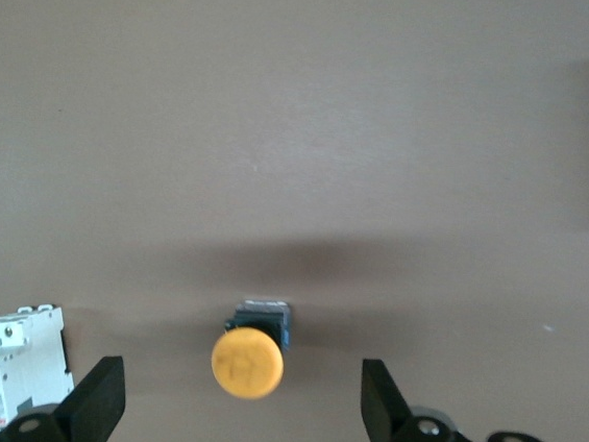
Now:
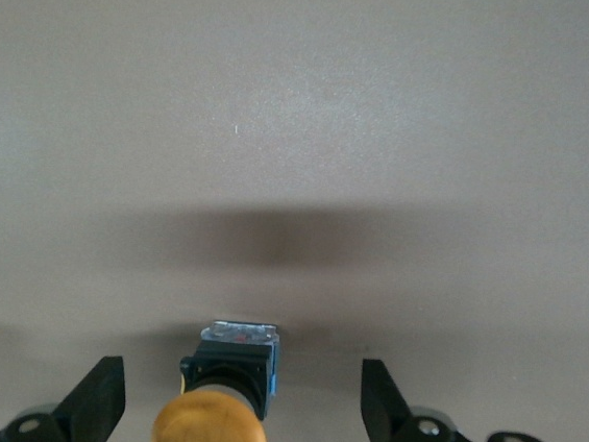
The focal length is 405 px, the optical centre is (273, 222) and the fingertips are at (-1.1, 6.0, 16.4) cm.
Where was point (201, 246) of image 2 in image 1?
[232, 266]
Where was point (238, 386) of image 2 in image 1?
[263, 330]
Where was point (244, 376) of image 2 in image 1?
[266, 327]
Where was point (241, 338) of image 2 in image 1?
[263, 309]
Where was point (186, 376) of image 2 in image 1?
[228, 331]
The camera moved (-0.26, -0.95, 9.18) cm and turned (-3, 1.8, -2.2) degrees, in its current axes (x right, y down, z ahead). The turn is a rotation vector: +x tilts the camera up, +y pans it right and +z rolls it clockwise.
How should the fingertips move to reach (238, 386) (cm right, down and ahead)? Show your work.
In image 1: (263, 330)
Lens distortion: small
With the camera's turn undone = (263, 330) rotated by (3, -1.8, 2.2) degrees = (247, 307)
Shift in y = 307 - 386 = -79 px
Pixels from centre = 307 - 222 = 85 px
Depth = (focal length * move down - pixels from centre * move ahead) / shift = (405 * (-0.95) - 85 * 9.18) / (-79) = (-384.75 - 780.3) / (-79) = -1165.05 / (-79) = 14.7 cm
Right of the camera = (x - centre x) * depth / focal length = (238 - 273) * 14.7 / 405 = -1.3 cm
Down from the camera = (y - centre y) * depth / focal length = (386 - 222) * 14.7 / 405 = 6.0 cm
From the fingertips = (right, down, depth) - fingertips = (-1.3, 6.0, 14.7) - (-1.1, 6.0, 16.4) = (-0.2, 0.0, -1.7) cm
Would closing now pinch that exact spot? yes
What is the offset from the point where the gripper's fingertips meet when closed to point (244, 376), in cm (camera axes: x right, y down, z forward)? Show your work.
In image 1: (266, 327)
Lens distortion: small
With the camera's turn undone = (266, 327) rotated by (3, -1.8, 2.2) degrees = (250, 304)
Shift in y = 304 - 376 = -72 px
Pixels from centre = 304 - 222 = 82 px
Depth = (focal length * move down - pixels from centre * move ahead) / shift = (405 * (-0.95) - 82 * 9.18) / (-72) = (-384.75 - 752.76) / (-72) = -1137.51 / (-72) = 15.8 cm
Right of the camera = (x - centre x) * depth / focal length = (244 - 273) * 15.8 / 405 = -1.1 cm
Down from the camera = (y - centre y) * depth / focal length = (376 - 222) * 15.8 / 405 = 6.0 cm
From the fingertips = (right, down, depth) - fingertips = (-1.1, 6.0, 15.8) - (-1.1, 6.0, 16.4) = (0.0, 0.0, -0.6) cm
Would closing now pinch that exact spot? yes
